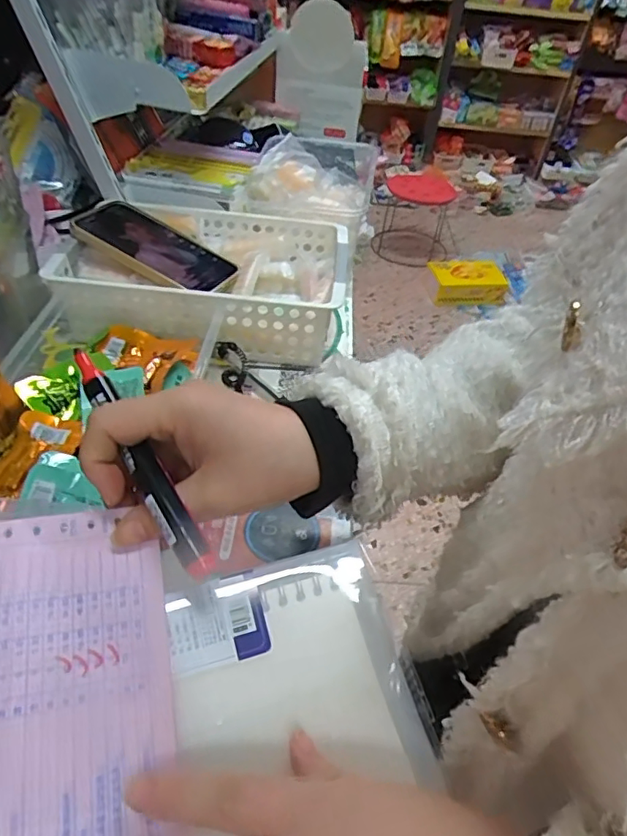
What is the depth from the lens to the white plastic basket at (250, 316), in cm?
55.0
